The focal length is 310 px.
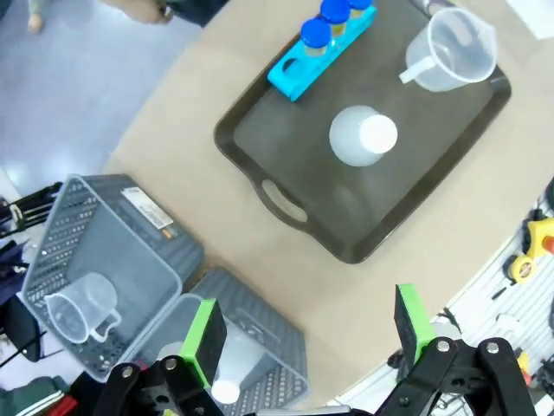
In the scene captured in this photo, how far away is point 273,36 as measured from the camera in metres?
0.41

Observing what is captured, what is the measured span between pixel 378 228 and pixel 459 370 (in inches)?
15.05

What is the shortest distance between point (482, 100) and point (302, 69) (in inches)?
11.33

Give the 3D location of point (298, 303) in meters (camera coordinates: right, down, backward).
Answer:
(0.031, 0.148, -0.500)

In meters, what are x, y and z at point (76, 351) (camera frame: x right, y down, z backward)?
(-0.363, 0.248, -0.443)

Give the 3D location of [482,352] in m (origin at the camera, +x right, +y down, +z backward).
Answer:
(0.067, 0.045, -0.080)

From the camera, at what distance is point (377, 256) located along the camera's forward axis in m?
0.47

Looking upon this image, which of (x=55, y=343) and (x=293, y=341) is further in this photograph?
(x=55, y=343)

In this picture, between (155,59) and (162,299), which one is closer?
(162,299)

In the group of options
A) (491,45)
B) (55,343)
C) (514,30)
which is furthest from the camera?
(55,343)

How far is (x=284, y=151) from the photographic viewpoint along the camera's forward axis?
17.55 inches

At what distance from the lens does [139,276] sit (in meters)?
0.51

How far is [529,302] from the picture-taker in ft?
1.94

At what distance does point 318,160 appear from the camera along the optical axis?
443 millimetres

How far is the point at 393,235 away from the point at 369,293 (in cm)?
10.3

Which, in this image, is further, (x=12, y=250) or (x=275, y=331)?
(x=12, y=250)

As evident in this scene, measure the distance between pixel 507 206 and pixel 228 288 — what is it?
0.47 metres

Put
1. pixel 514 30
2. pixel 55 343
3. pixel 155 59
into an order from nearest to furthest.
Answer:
1. pixel 514 30
2. pixel 155 59
3. pixel 55 343

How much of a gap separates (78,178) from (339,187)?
368 millimetres

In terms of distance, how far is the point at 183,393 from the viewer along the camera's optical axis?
0.269 feet

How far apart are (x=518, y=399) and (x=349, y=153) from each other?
0.34 meters

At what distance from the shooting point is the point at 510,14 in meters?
0.35

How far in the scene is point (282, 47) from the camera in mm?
415
